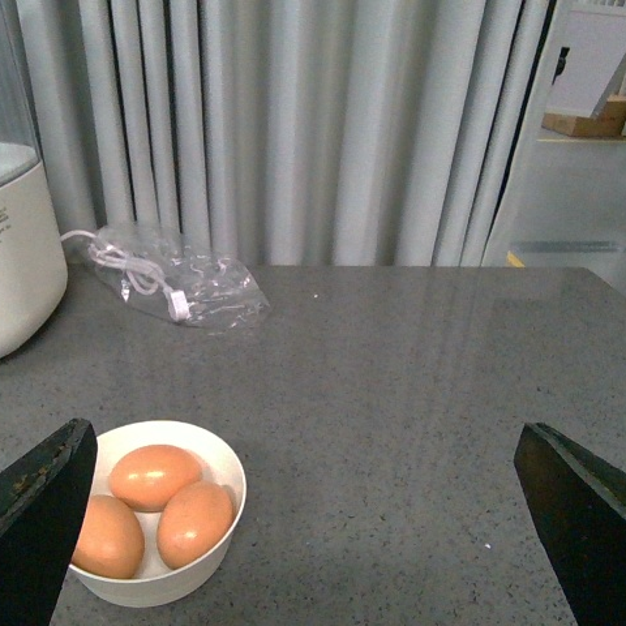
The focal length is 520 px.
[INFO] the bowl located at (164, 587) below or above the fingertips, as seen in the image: below
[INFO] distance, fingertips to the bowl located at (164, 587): 22 cm
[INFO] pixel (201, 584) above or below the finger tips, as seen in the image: below
